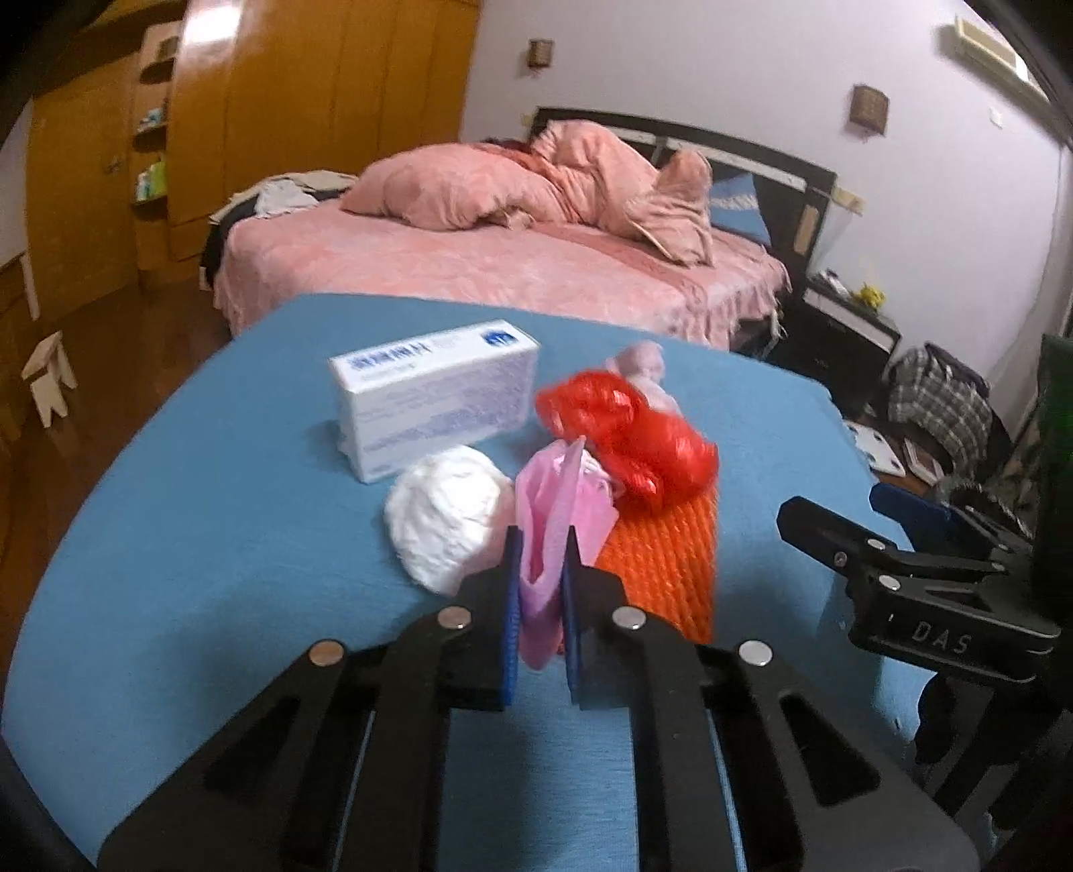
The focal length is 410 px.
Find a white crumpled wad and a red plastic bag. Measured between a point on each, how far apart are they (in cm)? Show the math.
White crumpled wad: pixel (450, 517), depth ≈ 13.9 cm
Red plastic bag: pixel (631, 437), depth ≈ 17.4 cm
Difference in the image plane ≈ 7.5 cm
Depth difference = 17.4 − 13.9 = 3.5 cm
Straight-line distance = √(difference in the image plane² + depth difference²) = √(7.5² + 3.5²) = 8.3 cm
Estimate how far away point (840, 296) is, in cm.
133.7
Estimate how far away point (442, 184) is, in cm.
74.7
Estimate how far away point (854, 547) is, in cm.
10.3
